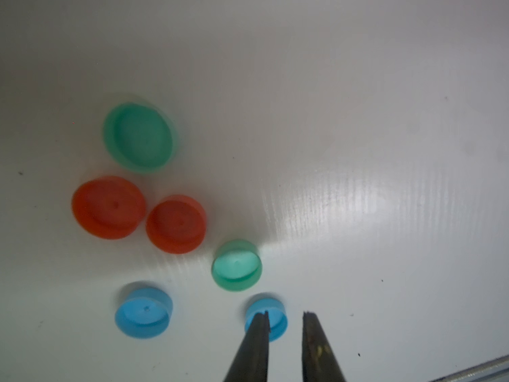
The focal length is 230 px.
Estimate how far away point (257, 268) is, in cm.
12.7
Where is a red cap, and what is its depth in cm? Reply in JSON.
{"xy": [109, 207], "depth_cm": 10.2}
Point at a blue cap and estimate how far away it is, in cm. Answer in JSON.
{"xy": [143, 314], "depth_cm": 12.4}
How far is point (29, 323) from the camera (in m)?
0.12
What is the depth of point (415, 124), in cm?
11.9
